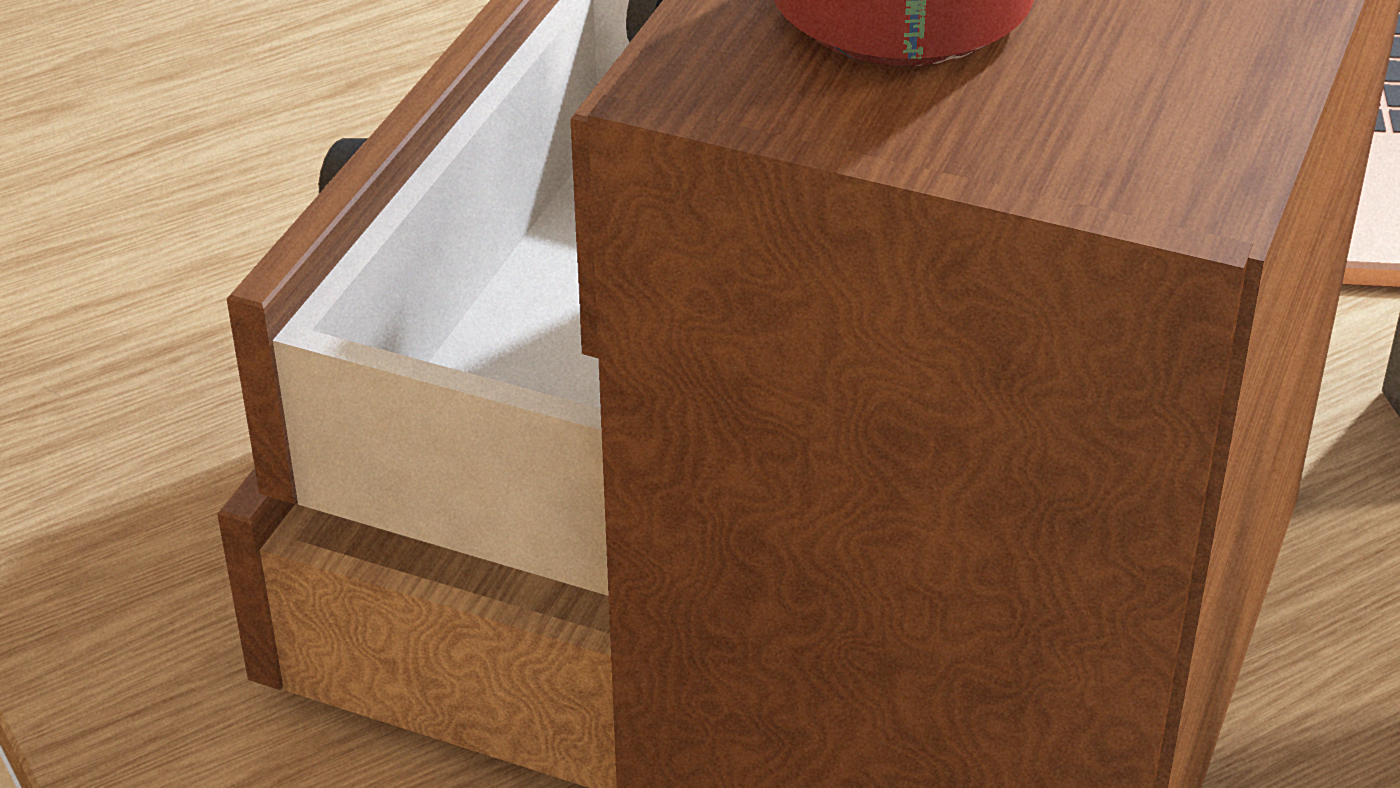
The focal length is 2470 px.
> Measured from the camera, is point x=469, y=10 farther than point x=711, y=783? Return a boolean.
true
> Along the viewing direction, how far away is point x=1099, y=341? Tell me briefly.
About 563 millimeters from the camera.
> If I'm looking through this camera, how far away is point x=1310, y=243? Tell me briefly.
About 647 millimeters from the camera.
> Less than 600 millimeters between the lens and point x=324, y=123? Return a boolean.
false
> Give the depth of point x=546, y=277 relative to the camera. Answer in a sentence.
It's roughly 818 millimeters from the lens.
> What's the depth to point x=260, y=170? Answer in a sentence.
It's 1037 millimeters away.
